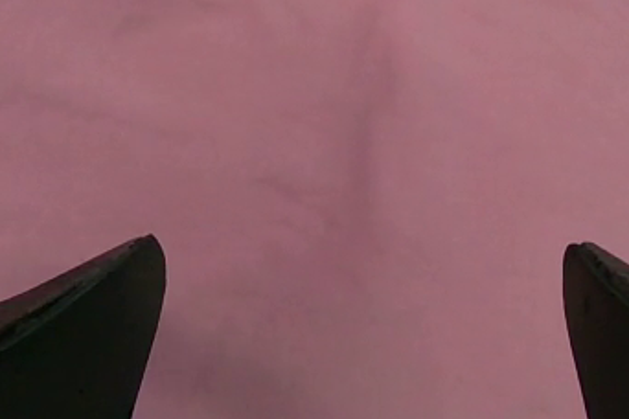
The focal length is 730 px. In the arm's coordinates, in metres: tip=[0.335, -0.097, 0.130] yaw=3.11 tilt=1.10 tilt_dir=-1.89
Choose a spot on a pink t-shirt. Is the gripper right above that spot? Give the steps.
Pink t-shirt: at (376, 13)
Going straight down, the gripper lands at: (219, 259)
Error right in the image ≈ 0.055 m
Error up in the image ≈ 0.096 m
Image right, in the arm's axes = (cos(yaw), sin(yaw)) = (cos(3.11), sin(3.11)) = (-1.000, 0.032)
Image up, in the arm's axes = (-sin(yaw), cos(yaw)) = (-0.032, -1.000)
Move = error right · image right + error up · image up = 0.055 · (-1.000, 0.032) + 0.096 · (-0.032, -1.000) = (-0.058, -0.094) m
Goal = tip + move = (0.335, -0.097) + (-0.058, -0.094) = (0.277, -0.191) m
Length of the move = √((-0.058)² + (-0.094)²) = 0.110 m
Lined up (within 0.02 m)? 0.110 ≥ 0.02, so no
